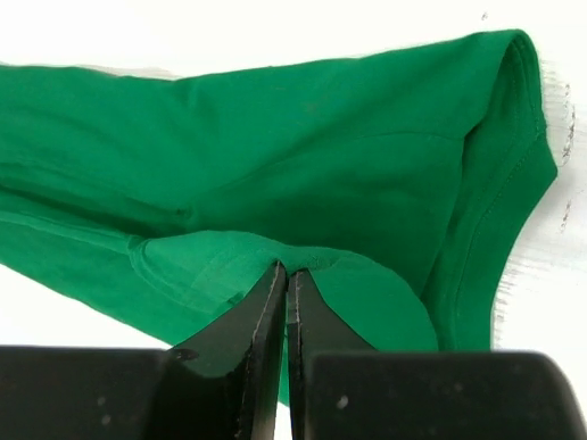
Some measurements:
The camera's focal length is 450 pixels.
Input: Give me the range from the camera to the green t-shirt at x=319, y=172. Report lengths in centimetres.
Output: 25.7 centimetres.
Input: Estimate depth: the surface at x=224, y=68. Report lengths in centimetres.
Output: 28.7 centimetres.
Input: the surface at x=242, y=85 or the surface at x=543, y=225 nearer to camera
Output: The surface at x=543, y=225.
Input: Tell me how far into the scene the surface at x=453, y=27 sits, measured from the camera. Report lengths in centimetres.
Output: 21.3 centimetres.
Input: Find the distance between the surface at x=457, y=290 and the camera. Report lengths in centimetres.
Output: 23.0 centimetres.
